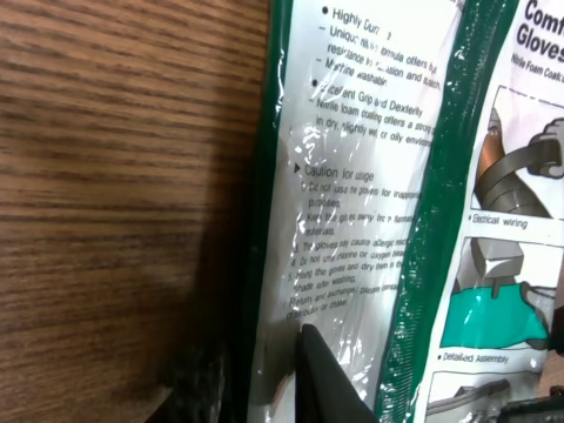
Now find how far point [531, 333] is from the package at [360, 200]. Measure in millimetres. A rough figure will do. 107
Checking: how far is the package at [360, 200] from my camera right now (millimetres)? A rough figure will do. 102
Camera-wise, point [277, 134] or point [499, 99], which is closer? point [277, 134]
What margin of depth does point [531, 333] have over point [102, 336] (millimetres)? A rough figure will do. 73
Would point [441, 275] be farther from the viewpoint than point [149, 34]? yes
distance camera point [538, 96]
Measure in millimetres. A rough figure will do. 132
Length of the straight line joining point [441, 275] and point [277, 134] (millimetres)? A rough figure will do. 76
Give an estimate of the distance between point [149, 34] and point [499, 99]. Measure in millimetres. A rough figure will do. 109
